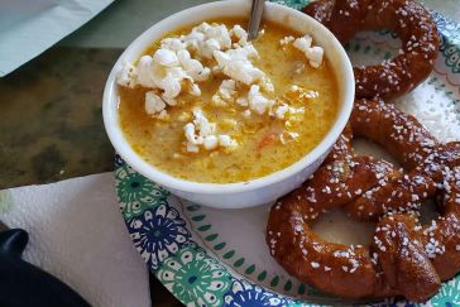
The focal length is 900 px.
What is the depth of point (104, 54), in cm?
60.9
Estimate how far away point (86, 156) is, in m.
0.548
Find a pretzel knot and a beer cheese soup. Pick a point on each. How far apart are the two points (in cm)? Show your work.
Pretzel knot: at (389, 207), depth ≈ 49.5 cm
Beer cheese soup: at (228, 100), depth ≈ 49.3 cm
Offset in the image plane ≈ 10.6 cm
Depth offset = 49.5 − 49.3 = 0.2 cm
Distance = √(offset in the image plane² + depth offset²) = √(10.6² + 0.2²) = 10.6 cm
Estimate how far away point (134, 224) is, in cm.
48.9
